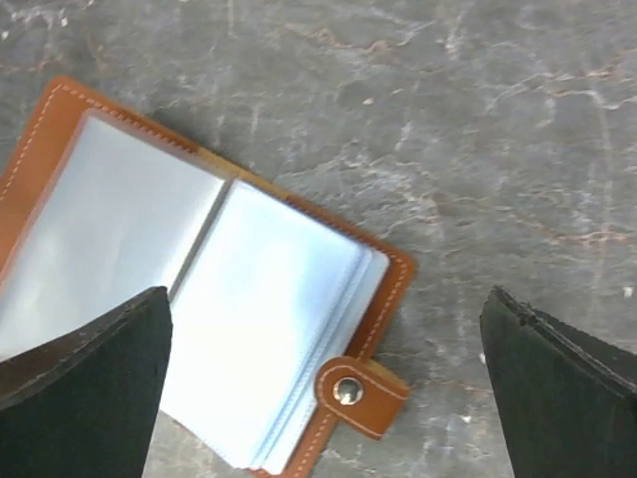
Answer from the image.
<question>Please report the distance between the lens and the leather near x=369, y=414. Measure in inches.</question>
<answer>Its depth is about 7.7 inches.</answer>
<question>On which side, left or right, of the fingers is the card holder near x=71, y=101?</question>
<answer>The card holder near x=71, y=101? left.</answer>
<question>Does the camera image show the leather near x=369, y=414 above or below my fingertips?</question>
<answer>The leather near x=369, y=414 appears below the fingertips in the camera image.</answer>
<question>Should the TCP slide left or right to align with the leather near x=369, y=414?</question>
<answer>It's right for the leather near x=369, y=414.</answer>
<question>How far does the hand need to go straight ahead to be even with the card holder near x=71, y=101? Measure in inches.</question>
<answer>About 3.3 inches.</answer>
